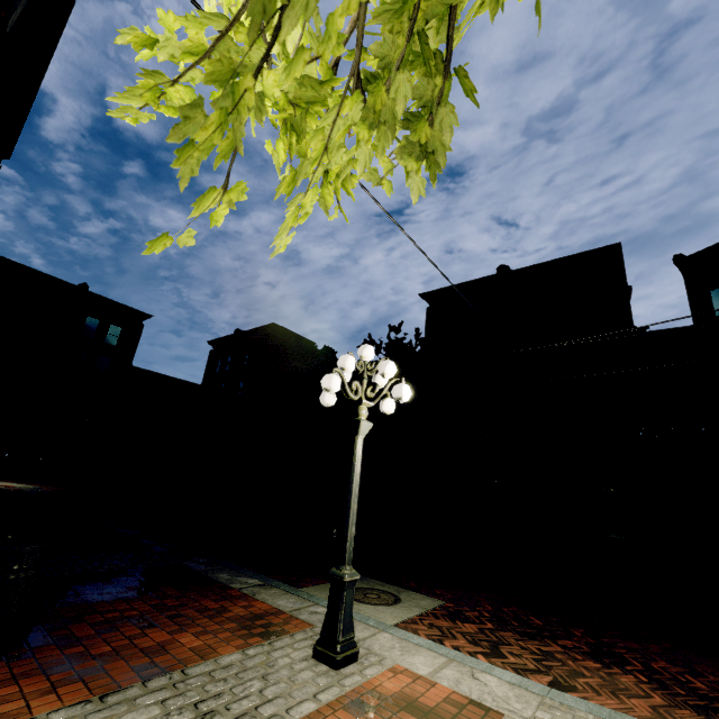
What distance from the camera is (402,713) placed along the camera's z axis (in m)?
3.16

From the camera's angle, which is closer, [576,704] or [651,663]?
[576,704]

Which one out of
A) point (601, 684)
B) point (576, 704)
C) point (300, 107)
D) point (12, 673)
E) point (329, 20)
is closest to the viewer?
point (329, 20)

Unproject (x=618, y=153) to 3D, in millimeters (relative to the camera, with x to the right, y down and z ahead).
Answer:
(54249, -43187, 75312)

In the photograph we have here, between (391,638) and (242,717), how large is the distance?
2.34 meters

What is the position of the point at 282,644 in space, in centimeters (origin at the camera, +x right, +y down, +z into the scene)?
(-89, 329, 415)

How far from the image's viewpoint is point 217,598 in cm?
546

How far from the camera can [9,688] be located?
2.95 meters

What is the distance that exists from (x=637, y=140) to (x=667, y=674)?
98402 mm

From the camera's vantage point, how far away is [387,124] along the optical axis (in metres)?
1.09

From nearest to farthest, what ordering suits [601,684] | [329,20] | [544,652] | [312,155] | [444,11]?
[329,20]
[444,11]
[312,155]
[601,684]
[544,652]

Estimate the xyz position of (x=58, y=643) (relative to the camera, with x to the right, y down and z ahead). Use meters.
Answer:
(-3.12, 2.95, 3.73)

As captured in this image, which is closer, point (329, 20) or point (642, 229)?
point (329, 20)

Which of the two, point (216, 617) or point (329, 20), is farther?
point (216, 617)

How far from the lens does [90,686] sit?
121 inches

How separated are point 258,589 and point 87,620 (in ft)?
7.99

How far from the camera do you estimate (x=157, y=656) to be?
3.67 meters

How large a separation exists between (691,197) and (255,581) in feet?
315

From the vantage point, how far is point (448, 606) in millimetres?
6668

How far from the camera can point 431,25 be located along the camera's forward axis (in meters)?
0.94

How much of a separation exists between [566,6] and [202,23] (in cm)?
11137

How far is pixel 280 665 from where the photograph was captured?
369 centimetres

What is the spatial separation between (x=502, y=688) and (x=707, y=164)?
96.5m
